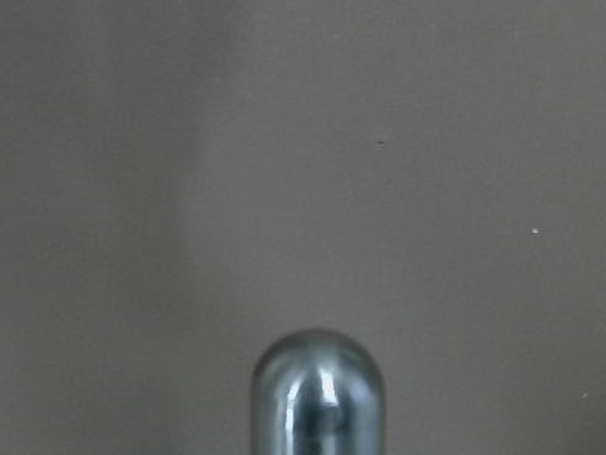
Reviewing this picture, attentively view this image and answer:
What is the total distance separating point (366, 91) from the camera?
0.296m

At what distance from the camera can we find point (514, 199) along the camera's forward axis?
316mm

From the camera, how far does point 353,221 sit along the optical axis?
0.306 m

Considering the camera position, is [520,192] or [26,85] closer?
[26,85]

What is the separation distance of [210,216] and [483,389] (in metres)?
0.149

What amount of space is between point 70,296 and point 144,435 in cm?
7.1

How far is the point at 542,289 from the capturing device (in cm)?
32.8

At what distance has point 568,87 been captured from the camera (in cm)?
31.0

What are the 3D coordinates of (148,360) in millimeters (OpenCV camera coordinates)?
(-67, 58, 306)

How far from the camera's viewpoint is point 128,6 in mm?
275

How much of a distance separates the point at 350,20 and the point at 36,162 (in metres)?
0.140

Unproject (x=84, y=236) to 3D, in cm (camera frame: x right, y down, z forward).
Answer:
(-9.1, 0.4, 29.1)

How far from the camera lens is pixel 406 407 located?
329 mm

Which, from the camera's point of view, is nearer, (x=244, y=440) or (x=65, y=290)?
(x=65, y=290)

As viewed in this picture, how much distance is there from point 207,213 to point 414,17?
116mm

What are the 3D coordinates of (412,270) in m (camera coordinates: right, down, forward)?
(0.047, 0.019, 0.315)

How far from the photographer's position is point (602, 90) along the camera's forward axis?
31.3 centimetres

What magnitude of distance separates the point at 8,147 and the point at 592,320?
0.874ft

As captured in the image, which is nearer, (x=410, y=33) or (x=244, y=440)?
(x=410, y=33)

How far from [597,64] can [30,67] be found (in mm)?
234

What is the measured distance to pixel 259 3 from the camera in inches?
11.14
